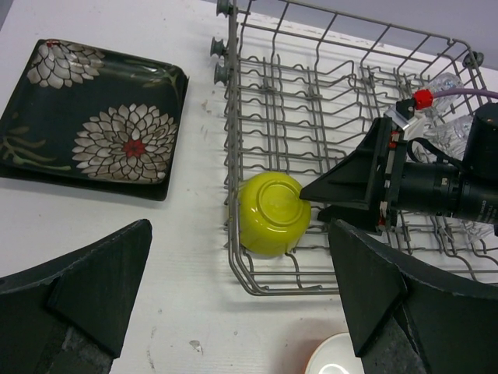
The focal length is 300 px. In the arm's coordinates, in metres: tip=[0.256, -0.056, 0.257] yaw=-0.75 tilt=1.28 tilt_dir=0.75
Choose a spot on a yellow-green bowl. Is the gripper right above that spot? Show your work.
Yellow-green bowl: at (275, 217)
Where the gripper would land: (196, 293)
Offset right in the picture ≈ 0.083 m
Offset up in the picture ≈ 0.081 m
Picture right, in the arm's axes = (cos(yaw), sin(yaw)) = (cos(-0.75), sin(-0.75)) = (0.732, -0.682)
Picture up, in the arm's axes = (-sin(yaw), cos(yaw)) = (0.682, 0.732)
Move = offset right * picture right + offset up * picture up = 0.083 * (0.732, -0.682) + 0.081 * (0.682, 0.732) = (0.116, 0.003) m
Target = tip + move = (0.256, -0.056) + (0.116, 0.003) = (0.372, -0.053) m
Distance to move = sqrt(0.116^2 + 0.003^2) = 0.116 m
Lined up (within 0.02 m)? 0.116 >= 0.02, so no
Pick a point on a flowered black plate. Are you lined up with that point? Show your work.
Flowered black plate: at (90, 120)
Where the gripper would land: (196, 293)
Offset right in the picture ≈ -0.154 m
Offset up in the picture ≈ 0.208 m
Picture right, in the arm's axes = (cos(yaw), sin(yaw)) = (cos(-0.75), sin(-0.75)) = (0.732, -0.682)
Picture up, in the arm's axes = (-sin(yaw), cos(yaw)) = (0.682, 0.732)
Move = offset right * picture right + offset up * picture up = -0.154 * (0.732, -0.682) + 0.208 * (0.682, 0.732) = (0.029, 0.257) m
Target = tip + move = (0.256, -0.056) + (0.029, 0.257) = (0.285, 0.201) m
Distance to move = sqrt(0.029^2 + 0.257^2) = 0.259 m
Lined up (within 0.02 m)? 0.259 >= 0.02, so no
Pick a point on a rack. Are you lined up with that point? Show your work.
Rack: at (308, 89)
Where the gripper would land: (196, 293)
Offset right in the picture ≈ 0.166 m
Offset up in the picture ≈ 0.341 m
Picture right, in the arm's axes = (cos(yaw), sin(yaw)) = (cos(-0.75), sin(-0.75)) = (0.732, -0.682)
Picture up, in the arm's axes = (-sin(yaw), cos(yaw)) = (0.682, 0.732)
Move = offset right * picture right + offset up * picture up = 0.166 * (0.732, -0.682) + 0.341 * (0.682, 0.732) = (0.354, 0.136) m
Target = tip + move = (0.256, -0.056) + (0.354, 0.136) = (0.610, 0.080) m
Distance to move = sqrt(0.354^2 + 0.136^2) = 0.379 m
Lined up (within 0.02 m)? 0.379 >= 0.02, so no
